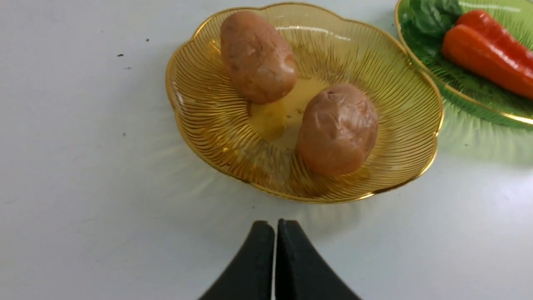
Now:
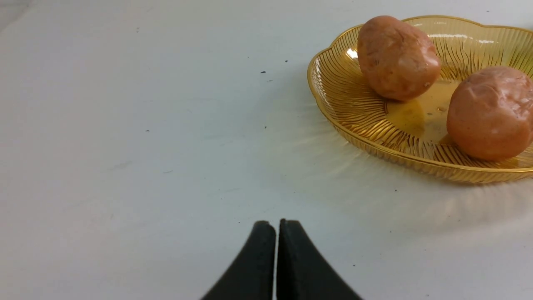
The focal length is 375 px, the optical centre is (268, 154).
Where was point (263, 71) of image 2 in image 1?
[120, 54]
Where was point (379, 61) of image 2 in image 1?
[239, 68]
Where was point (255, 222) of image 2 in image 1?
[111, 259]
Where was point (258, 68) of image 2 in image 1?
[114, 49]
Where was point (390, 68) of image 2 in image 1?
[250, 77]
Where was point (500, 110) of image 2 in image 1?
[338, 141]
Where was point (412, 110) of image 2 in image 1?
[273, 113]
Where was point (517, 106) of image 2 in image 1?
[353, 135]
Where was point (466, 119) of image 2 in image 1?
[312, 145]
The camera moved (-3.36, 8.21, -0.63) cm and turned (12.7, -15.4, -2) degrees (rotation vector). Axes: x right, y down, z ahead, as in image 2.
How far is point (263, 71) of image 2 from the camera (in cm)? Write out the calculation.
Same point in image 1: (120, 54)
Lens distortion: small
Without the rotation = (120, 54) rotated by (-12.7, 15.4, 2) degrees = (233, 140)
Shift in y = 140 - 71 = 69 px
Pixels from centre = 140 - 154 = -14 px
Depth = (focal length * move down - pixels from centre * move ahead) / shift = (375 * 8.21 - (-14) * (-0.63)) / 69 = (3078.75 - 8.82) / 69 = 3069.93 / 69 = 44.5 cm
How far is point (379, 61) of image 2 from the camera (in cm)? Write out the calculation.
Same point in image 1: (239, 68)
Lens distortion: small
Without the rotation = (239, 68) rotated by (-12.7, 15.4, 2) degrees = (342, 153)
Shift in y = 153 - 61 = 92 px
Pixels from centre = 153 - 154 = -1 px
Depth = (focal length * move down - pixels from centre * move ahead) / shift = (375 * 8.21 - (-1) * (-0.63)) / 92 = (3078.75 - 0.63) / 92 = 3078.12 / 92 = 33.5 cm
